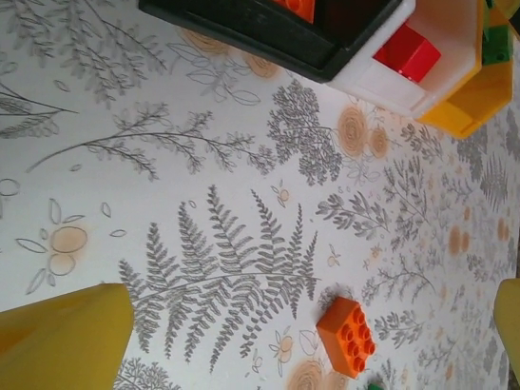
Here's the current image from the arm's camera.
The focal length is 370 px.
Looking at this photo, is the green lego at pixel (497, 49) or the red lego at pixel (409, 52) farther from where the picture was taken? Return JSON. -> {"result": "green lego"}
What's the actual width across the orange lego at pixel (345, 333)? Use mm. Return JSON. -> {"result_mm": 35}
